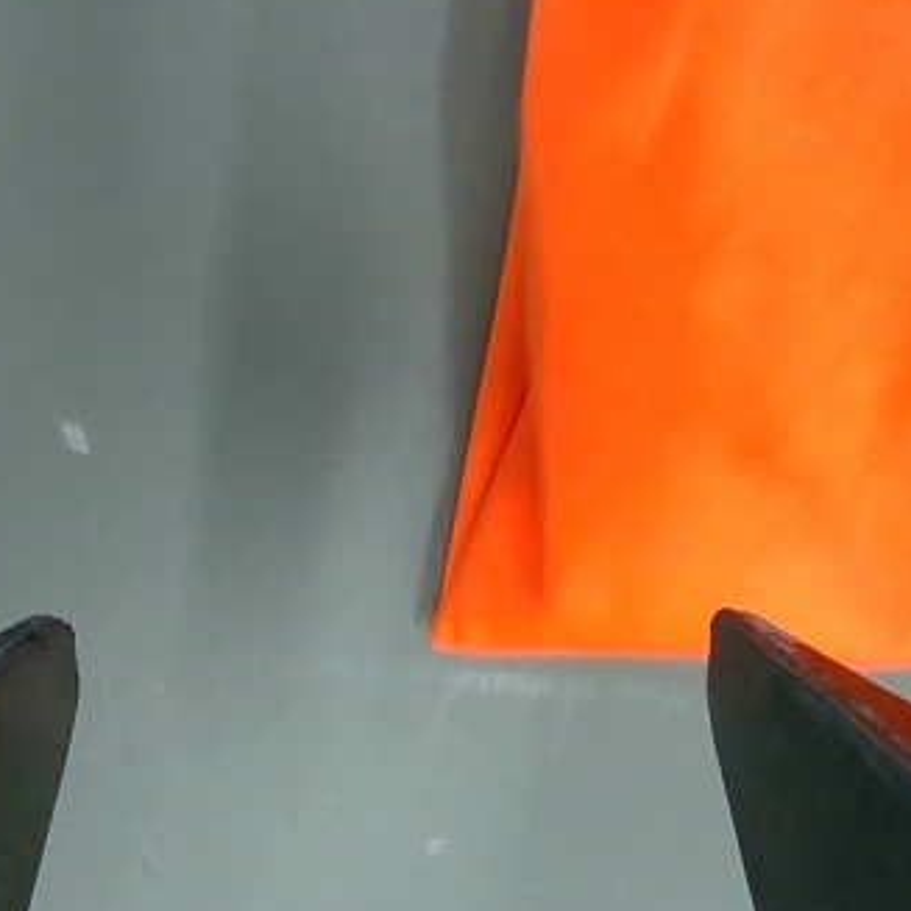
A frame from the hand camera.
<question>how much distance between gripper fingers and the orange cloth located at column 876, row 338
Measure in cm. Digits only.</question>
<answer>11.9</answer>
